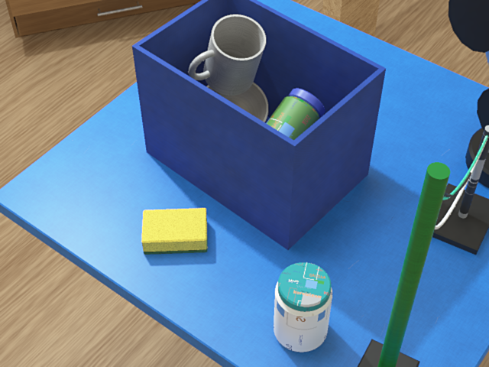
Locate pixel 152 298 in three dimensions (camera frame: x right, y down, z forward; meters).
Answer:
(-0.129, 0.161, 1.127)

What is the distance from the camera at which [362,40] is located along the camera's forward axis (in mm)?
1503

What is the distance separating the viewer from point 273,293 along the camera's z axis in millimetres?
1132

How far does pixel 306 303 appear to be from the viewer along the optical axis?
988 millimetres

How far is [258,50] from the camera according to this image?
3.974 feet

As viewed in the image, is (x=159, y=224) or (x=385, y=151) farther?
(x=385, y=151)

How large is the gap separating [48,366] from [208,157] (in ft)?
3.444

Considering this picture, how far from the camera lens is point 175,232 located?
1.165m

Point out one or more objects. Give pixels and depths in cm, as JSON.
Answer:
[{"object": "sponge", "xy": [174, 231], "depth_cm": 116.6}, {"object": "mug", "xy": [236, 44], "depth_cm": 124.7}]

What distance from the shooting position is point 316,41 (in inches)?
46.06

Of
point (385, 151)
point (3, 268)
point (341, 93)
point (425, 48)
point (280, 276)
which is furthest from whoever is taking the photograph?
point (425, 48)

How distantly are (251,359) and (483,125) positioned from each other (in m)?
0.498

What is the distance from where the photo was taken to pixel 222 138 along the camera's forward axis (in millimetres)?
1124

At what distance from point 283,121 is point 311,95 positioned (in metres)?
0.058

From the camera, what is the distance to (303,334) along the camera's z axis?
1.030 m

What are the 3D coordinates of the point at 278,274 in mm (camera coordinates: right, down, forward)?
(49, 130, 1154)

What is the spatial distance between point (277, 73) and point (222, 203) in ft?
0.745

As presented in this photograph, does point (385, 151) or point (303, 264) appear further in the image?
point (385, 151)
